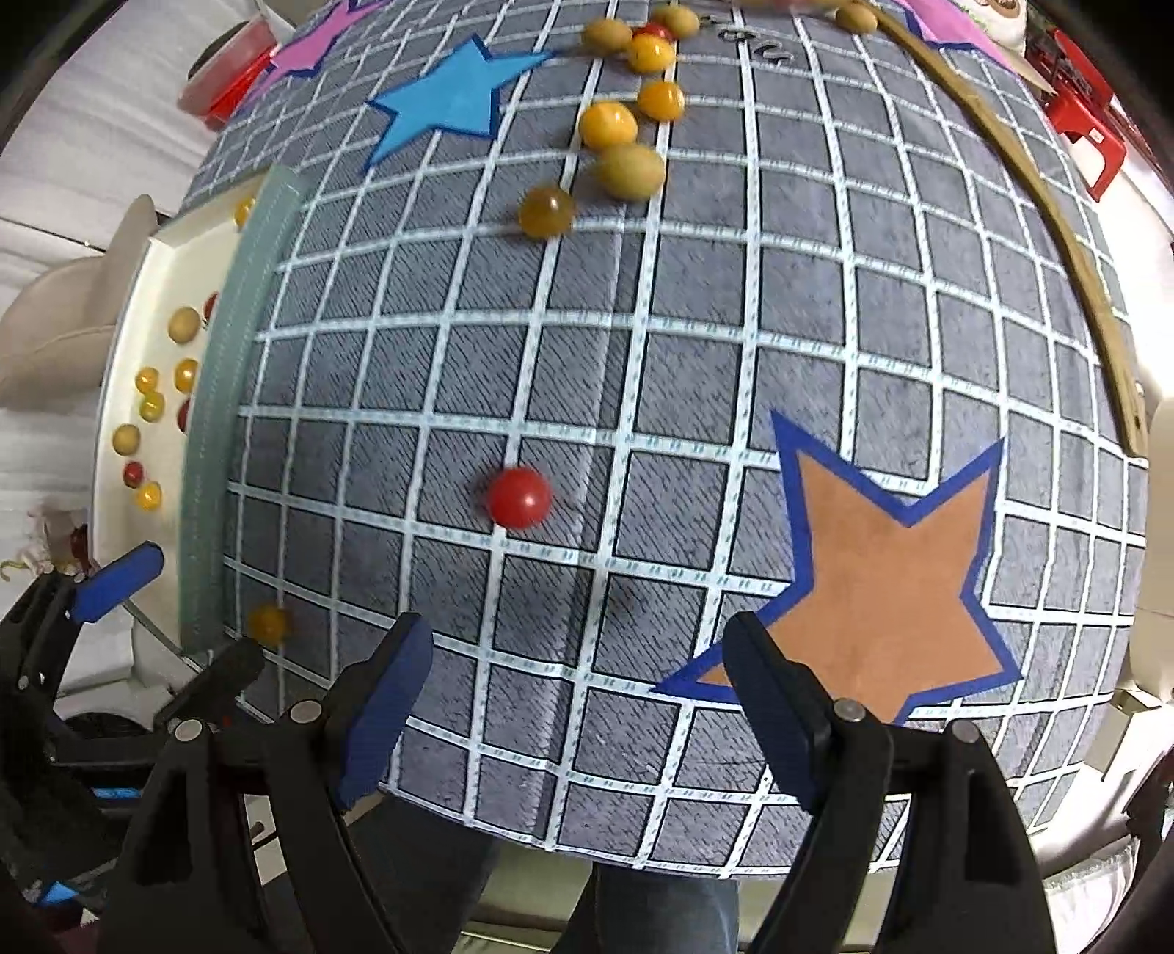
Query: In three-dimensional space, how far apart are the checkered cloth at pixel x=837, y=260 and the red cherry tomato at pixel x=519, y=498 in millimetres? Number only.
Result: 150
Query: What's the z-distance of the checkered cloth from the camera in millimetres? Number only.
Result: 134
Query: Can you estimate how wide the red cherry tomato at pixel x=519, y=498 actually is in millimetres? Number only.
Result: 22
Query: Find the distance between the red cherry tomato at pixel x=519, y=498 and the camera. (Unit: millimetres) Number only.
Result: 145
